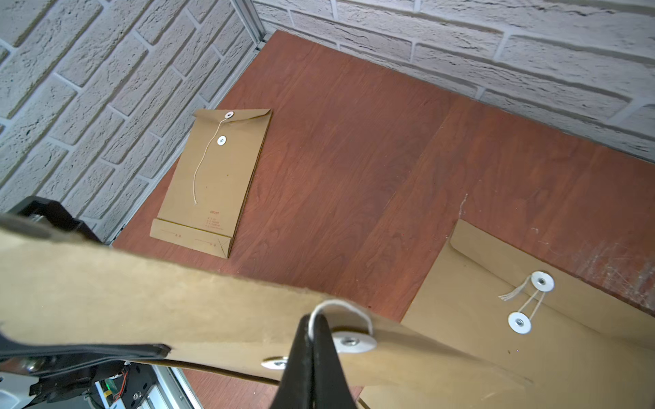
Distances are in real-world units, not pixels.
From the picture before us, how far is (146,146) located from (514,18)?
761 mm

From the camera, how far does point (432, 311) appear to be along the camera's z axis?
33.7 cm

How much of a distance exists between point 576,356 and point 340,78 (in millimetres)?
560

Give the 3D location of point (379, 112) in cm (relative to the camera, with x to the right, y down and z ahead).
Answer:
(12.8, -16.6, 46.1)

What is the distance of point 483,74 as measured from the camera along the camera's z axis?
0.36 m

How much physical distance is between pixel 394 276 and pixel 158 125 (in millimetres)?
654

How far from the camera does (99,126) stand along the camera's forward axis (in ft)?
1.67

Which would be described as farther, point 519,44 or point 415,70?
point 415,70

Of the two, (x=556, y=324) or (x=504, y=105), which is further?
(x=504, y=105)

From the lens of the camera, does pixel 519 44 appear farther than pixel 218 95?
No

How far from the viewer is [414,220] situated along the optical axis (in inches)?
15.08

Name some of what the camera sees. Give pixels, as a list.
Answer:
- white string (328, 302)

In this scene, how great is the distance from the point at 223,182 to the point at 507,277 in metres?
0.54

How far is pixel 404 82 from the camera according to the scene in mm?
463

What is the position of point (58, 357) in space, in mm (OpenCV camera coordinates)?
(-140, 79, 124)

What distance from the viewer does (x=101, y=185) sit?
564 mm

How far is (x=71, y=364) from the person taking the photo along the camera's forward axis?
129 mm

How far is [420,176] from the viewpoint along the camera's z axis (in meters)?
0.40
